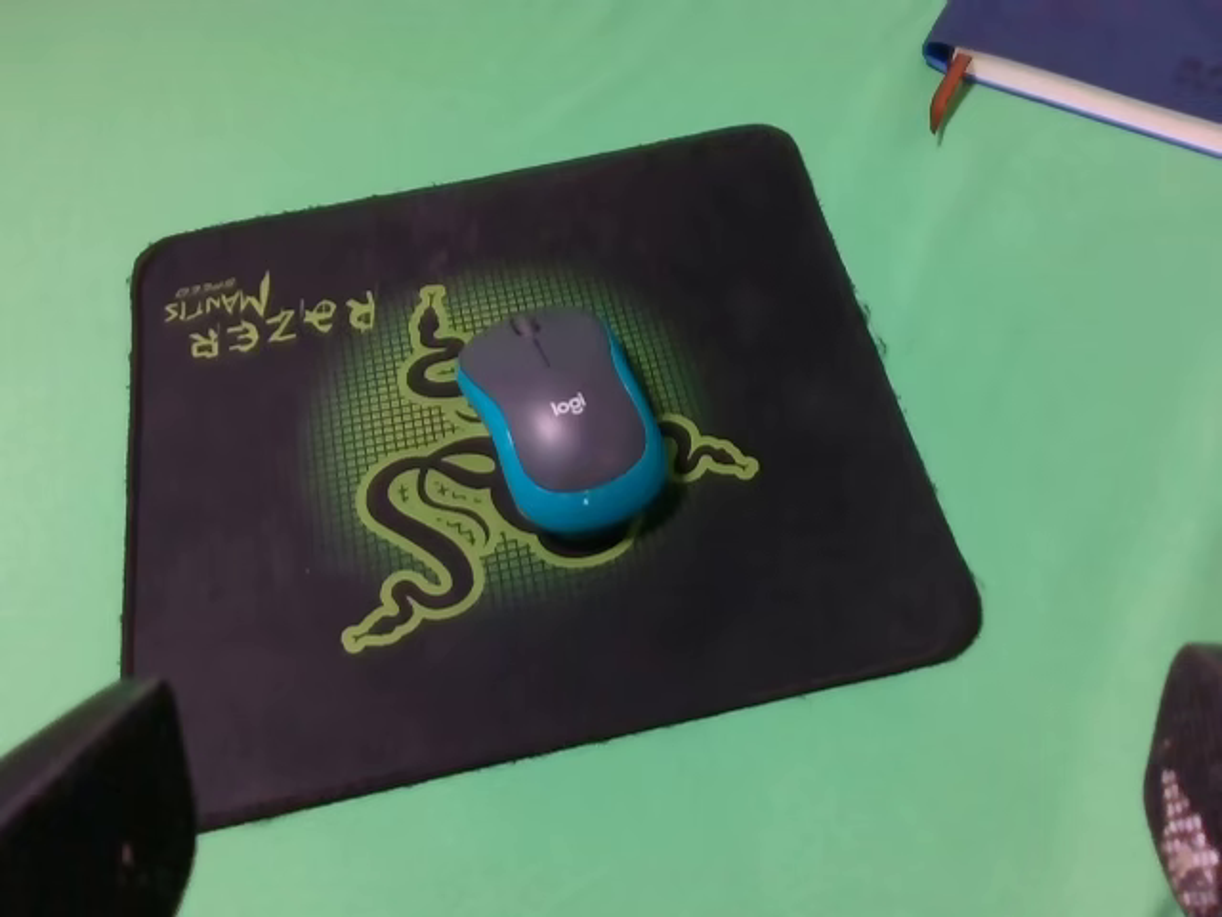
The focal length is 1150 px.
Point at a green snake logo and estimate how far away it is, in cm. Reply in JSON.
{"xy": [434, 497], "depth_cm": 39.1}
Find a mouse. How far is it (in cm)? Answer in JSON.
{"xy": [548, 383], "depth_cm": 37.1}
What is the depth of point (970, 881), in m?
0.319
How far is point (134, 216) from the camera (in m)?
0.474
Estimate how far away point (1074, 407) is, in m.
0.398
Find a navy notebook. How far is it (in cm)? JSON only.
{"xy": [1135, 65], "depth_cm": 45.6}
